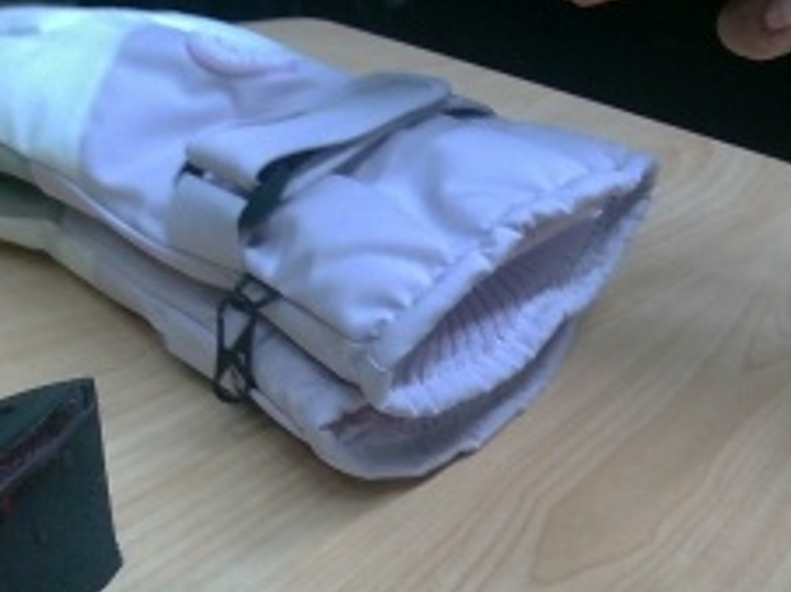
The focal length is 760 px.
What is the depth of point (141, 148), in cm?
19.8
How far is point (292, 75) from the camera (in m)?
0.20
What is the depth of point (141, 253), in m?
0.21
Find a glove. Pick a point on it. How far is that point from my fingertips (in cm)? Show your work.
Where the fingertips would meet: pixel (474, 436), depth ≈ 11.4 cm
Glove: pixel (355, 236), depth ≈ 16.5 cm
Forward = object depth - fingertip depth = 16.5 - 11.4 = 5.1 cm
Right of the fingertips ≈ -2.1 cm
Down from the fingertips ≈ -4.0 cm
Total distance = √(forward² + right² + down²) = √(5.1² + (-2.1)² + (-4.0)²) = 6.8 cm
